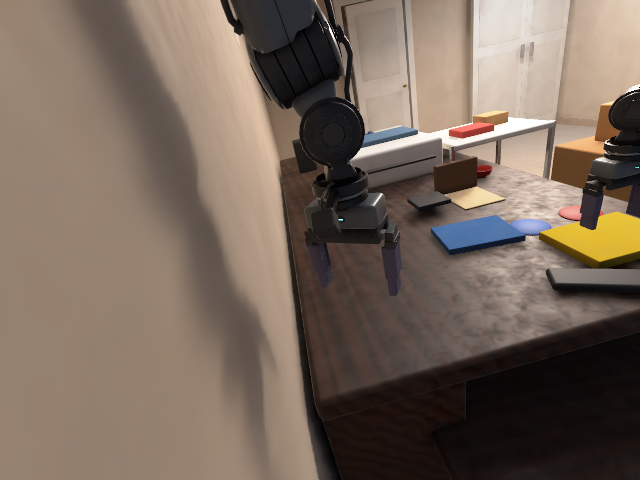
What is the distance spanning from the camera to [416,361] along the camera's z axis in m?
0.61

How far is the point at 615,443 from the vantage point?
613mm

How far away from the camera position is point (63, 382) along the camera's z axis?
0.09 m

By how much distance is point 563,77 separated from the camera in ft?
15.02

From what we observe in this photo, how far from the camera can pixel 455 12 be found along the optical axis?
418.9 cm

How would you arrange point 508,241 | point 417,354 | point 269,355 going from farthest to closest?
point 508,241
point 417,354
point 269,355

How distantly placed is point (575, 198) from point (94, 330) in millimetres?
1353

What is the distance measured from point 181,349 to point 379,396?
512 mm

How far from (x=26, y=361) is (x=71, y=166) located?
0.07 m

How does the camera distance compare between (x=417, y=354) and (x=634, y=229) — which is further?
(x=634, y=229)

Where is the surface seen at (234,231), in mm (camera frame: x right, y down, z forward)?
(-105, -10, 376)

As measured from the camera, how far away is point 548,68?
4.51 metres

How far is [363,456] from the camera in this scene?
70.9 centimetres

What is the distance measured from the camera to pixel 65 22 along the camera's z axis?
14.2 cm

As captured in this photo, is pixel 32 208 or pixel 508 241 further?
pixel 508 241

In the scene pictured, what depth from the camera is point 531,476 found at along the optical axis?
0.59 meters

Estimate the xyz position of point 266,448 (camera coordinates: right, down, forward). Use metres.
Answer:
(-0.049, 0.191, 0.280)

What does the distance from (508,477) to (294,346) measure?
19.26 inches

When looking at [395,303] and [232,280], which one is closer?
[232,280]

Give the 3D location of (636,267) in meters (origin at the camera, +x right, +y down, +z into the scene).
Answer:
(0.731, 0.064, 0.707)

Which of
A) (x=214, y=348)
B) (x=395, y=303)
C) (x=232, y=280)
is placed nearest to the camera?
(x=214, y=348)

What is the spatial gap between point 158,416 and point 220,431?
73mm

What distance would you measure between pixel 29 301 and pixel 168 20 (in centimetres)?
34.8
